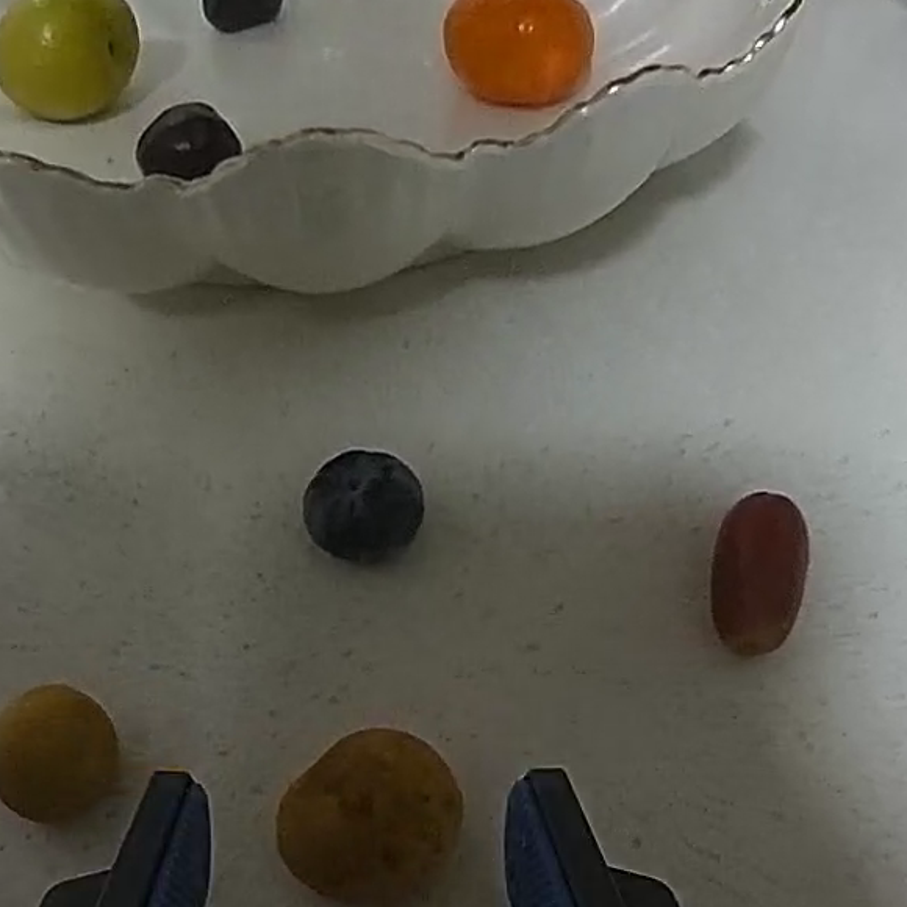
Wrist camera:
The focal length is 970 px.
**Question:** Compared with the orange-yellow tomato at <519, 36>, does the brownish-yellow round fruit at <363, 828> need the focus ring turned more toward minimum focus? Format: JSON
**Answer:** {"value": "yes"}

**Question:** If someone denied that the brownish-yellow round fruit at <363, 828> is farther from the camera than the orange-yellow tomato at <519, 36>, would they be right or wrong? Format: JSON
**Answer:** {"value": "right"}

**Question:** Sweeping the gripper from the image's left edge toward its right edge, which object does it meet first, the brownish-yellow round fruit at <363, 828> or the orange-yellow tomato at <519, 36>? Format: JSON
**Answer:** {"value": "the brownish-yellow round fruit"}

